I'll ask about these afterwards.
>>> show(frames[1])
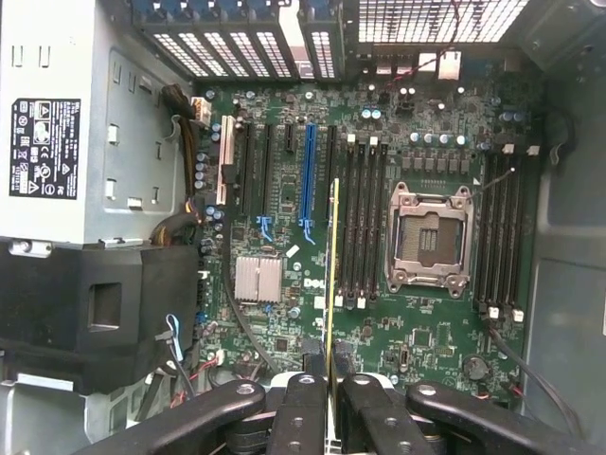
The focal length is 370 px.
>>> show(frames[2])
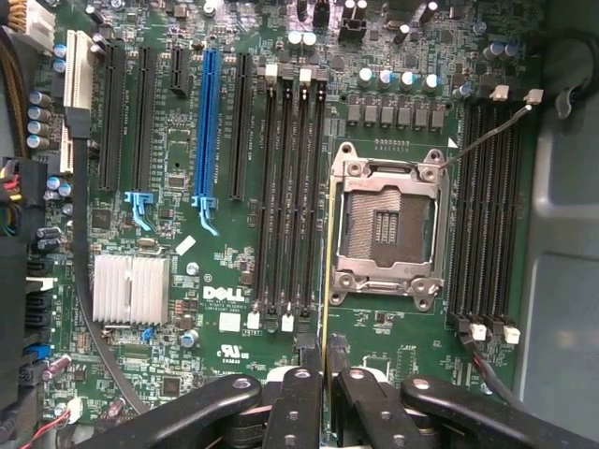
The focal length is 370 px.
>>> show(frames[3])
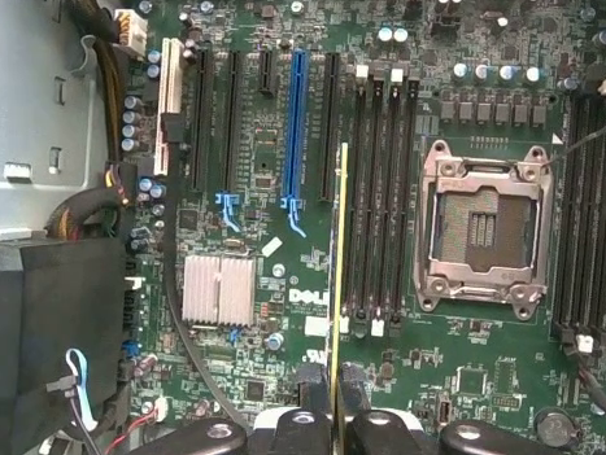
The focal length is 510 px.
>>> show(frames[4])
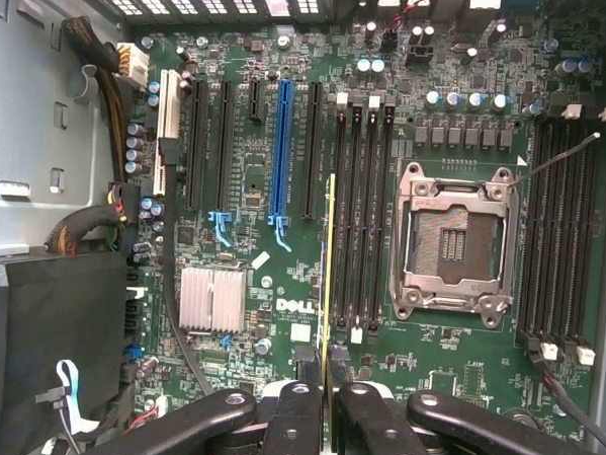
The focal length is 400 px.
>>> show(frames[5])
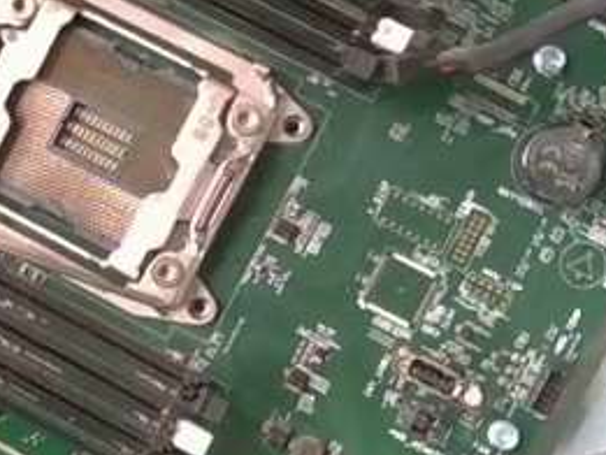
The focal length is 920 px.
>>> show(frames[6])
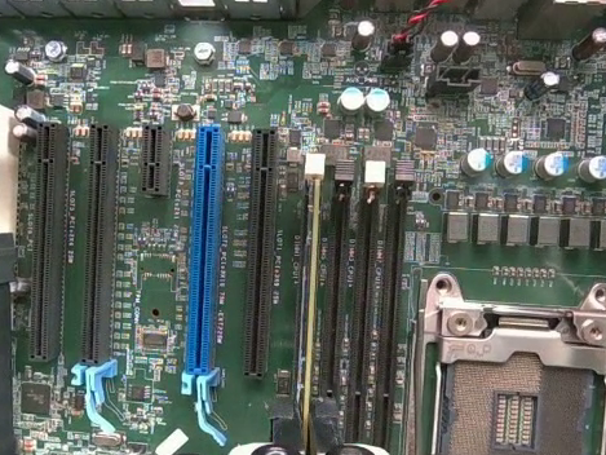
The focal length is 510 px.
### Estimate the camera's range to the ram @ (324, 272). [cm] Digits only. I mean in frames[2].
23

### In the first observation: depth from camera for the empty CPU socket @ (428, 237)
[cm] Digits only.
34

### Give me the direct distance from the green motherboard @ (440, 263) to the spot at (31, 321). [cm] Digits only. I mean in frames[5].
11

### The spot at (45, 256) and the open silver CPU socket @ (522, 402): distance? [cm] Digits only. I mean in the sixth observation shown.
18

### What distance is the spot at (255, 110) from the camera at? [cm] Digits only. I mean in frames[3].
32

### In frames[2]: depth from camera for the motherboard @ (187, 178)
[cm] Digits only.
24

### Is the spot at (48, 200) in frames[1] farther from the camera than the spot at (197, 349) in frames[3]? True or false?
False

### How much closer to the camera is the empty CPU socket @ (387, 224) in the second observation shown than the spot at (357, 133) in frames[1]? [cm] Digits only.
12

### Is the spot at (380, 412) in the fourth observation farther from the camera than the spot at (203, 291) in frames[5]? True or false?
False

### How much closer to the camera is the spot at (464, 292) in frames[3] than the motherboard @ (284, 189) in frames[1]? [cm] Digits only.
6

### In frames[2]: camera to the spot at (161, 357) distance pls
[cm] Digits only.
24

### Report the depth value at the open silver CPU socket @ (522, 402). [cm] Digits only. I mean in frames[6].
19

